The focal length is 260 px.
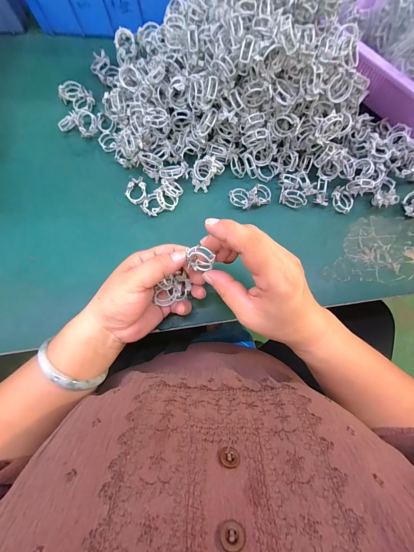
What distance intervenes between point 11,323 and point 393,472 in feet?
1.27

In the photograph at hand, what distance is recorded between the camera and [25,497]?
147 mm

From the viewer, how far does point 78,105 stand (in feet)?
1.17

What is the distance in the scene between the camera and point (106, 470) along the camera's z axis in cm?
15.2

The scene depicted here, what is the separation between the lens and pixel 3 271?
0.32 m

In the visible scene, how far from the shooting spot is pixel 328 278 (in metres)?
0.32

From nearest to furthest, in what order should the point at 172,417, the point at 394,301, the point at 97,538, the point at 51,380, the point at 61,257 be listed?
the point at 97,538 → the point at 172,417 → the point at 51,380 → the point at 61,257 → the point at 394,301

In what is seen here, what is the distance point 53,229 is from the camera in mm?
327

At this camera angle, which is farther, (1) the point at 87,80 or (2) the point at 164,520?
(1) the point at 87,80

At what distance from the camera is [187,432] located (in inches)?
6.89

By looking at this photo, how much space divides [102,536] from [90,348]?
135 millimetres

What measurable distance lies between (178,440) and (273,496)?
0.06 m

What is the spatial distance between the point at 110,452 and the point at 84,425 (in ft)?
0.11

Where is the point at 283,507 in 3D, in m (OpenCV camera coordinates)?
(0.043, 0.128, 0.141)

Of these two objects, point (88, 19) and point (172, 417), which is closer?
point (172, 417)

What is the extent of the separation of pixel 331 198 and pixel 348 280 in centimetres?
10.6

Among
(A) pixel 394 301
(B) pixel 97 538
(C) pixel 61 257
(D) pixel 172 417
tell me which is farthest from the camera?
(A) pixel 394 301

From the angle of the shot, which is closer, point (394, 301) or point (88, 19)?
point (88, 19)

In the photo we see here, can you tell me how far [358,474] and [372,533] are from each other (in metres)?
0.03

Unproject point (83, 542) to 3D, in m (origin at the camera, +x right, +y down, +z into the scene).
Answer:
(-0.061, 0.132, 0.126)

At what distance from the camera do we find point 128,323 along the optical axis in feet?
0.77

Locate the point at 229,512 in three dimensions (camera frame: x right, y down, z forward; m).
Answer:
(0.012, 0.130, 0.140)

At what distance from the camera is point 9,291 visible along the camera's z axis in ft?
1.03
